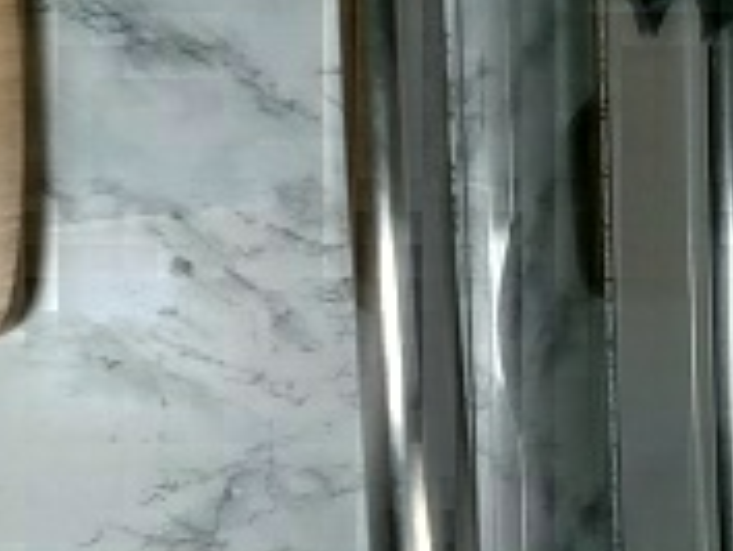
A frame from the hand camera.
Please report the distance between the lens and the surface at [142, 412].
43.7 cm
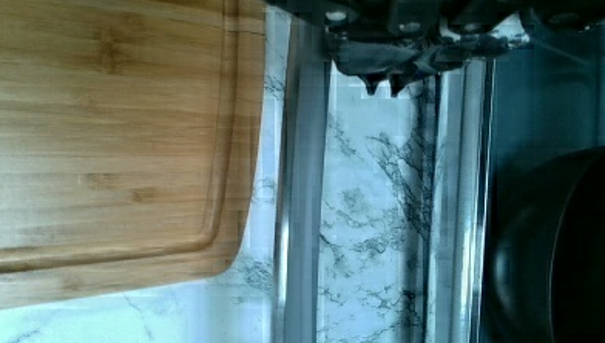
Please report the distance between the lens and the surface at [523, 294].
28.3 cm
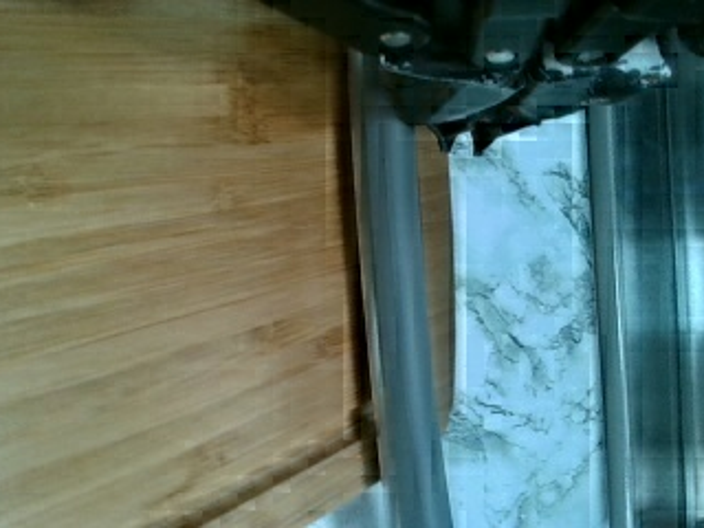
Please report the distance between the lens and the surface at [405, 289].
18.4 cm
